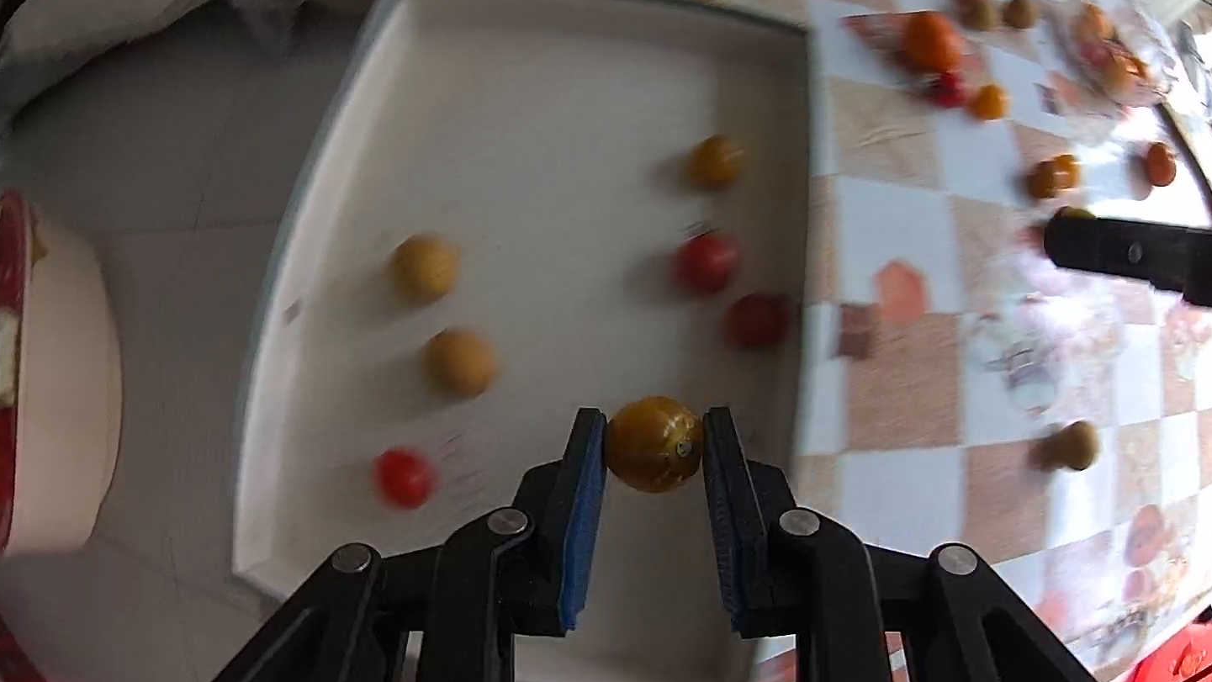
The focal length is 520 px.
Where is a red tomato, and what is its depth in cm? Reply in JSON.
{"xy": [706, 263], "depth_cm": 19.3}
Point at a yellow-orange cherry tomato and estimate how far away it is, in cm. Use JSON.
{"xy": [654, 446], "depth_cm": 10.9}
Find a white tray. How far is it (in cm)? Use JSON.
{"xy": [525, 68], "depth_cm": 23.4}
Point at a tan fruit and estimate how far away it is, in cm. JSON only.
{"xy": [459, 362], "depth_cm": 17.1}
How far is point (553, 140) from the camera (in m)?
0.22
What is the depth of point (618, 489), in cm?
18.6
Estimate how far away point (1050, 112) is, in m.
0.27
